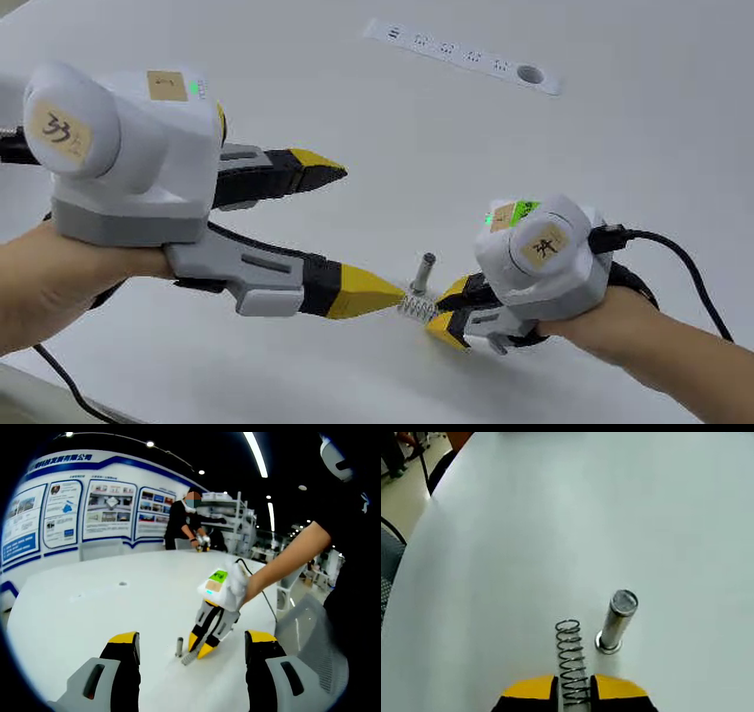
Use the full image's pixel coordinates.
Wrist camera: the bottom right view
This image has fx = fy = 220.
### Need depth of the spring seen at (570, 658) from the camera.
Approx. 12.7 cm.

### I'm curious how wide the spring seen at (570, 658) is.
Approx. 1.6 cm.

